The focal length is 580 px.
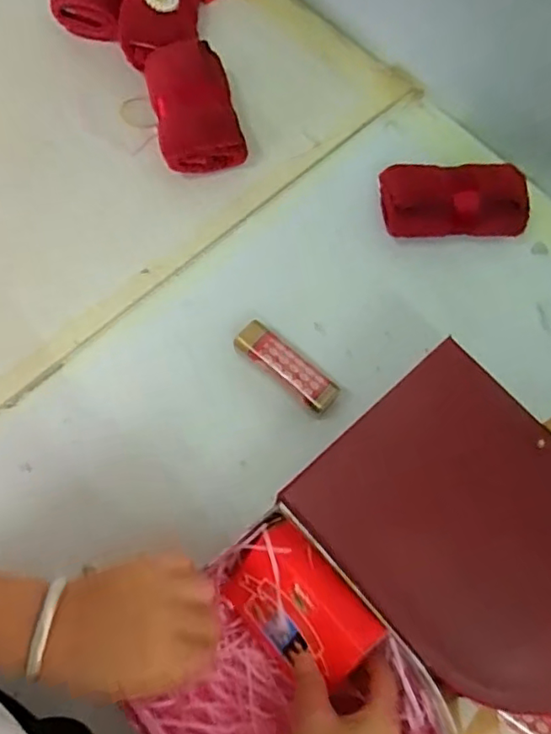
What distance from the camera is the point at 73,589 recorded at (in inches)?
13.28

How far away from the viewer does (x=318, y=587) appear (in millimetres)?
401

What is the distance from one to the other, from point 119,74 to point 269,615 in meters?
0.598

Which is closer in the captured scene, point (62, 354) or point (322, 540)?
point (322, 540)

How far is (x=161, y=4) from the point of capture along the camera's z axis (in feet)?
2.049

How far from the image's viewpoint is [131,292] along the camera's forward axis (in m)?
0.572

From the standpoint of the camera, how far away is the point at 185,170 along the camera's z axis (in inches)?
23.55

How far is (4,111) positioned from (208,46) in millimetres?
248

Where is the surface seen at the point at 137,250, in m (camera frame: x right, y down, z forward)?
(-0.140, -0.119, 0.590)

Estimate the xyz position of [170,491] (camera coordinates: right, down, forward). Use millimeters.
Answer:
(-92, 109, 506)

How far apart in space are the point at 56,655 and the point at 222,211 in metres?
0.430

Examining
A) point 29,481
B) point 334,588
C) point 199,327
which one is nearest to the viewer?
point 334,588

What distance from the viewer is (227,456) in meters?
0.517

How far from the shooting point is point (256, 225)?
1.955ft

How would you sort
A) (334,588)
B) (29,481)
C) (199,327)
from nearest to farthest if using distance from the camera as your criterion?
1. (334,588)
2. (29,481)
3. (199,327)

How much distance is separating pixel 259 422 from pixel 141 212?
0.843ft

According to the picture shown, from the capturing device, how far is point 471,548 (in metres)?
0.396

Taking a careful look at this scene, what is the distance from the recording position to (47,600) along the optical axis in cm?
33.3

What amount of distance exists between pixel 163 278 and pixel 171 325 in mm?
53

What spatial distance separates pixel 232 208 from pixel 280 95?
157 mm

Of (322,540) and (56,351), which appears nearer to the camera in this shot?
(322,540)

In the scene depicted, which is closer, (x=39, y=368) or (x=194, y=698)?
(x=194, y=698)

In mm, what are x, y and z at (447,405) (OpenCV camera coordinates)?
(124, 28, 416)
